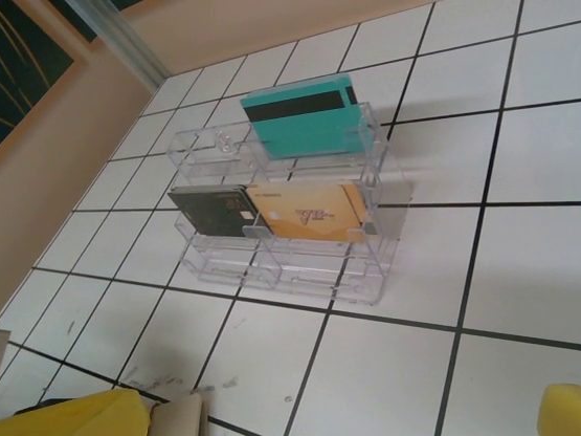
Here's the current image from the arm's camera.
Compared with the tan-gold credit card @ column 300, row 210, is the teal credit card @ column 309, row 117 down or up in the picture? Up
Suppose the fingers open to 3 inches. Is the teal credit card @ column 309, row 117 narrow enough to slip between them? Yep
